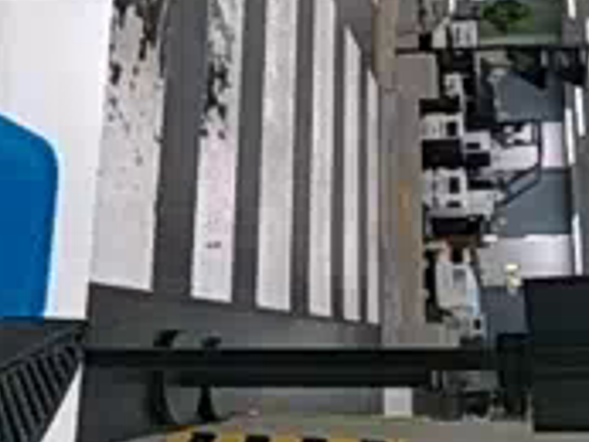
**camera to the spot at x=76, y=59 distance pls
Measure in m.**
Estimated at 0.683 meters.

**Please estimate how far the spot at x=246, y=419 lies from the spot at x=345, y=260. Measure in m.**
It comes to 2.487 meters.

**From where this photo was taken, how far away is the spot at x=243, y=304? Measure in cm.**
Roughly 331.1 centimeters from the viewpoint.

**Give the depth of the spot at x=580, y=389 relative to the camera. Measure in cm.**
Somewhere near 160.0 centimeters.

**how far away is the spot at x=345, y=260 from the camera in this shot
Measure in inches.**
I'd say 207.0 inches.

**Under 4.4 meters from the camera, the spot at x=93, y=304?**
Yep

